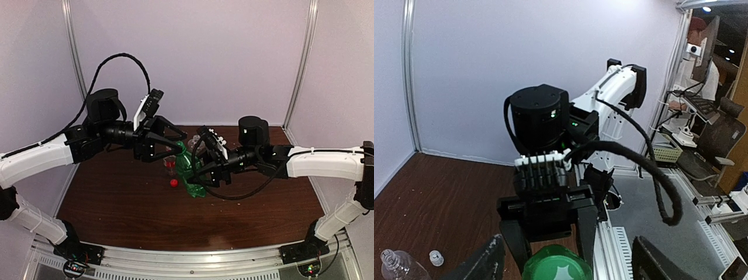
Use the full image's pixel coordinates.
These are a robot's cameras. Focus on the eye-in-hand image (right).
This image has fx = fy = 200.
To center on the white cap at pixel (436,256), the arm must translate left.
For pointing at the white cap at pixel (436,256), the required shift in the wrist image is down.
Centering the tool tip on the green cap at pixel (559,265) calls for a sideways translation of 0.4 centimeters to the left.
